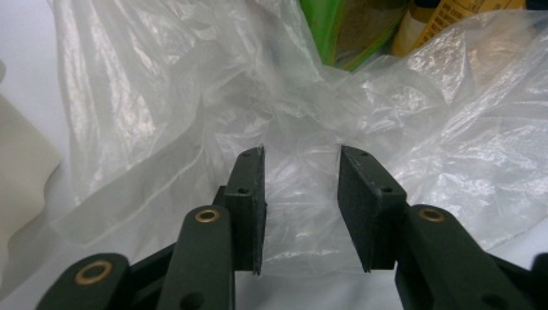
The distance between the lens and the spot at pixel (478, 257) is 54 mm.
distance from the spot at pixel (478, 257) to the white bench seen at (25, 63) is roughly 209 mm
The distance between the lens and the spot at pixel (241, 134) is 116 mm.
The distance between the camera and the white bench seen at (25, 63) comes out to 148 mm.
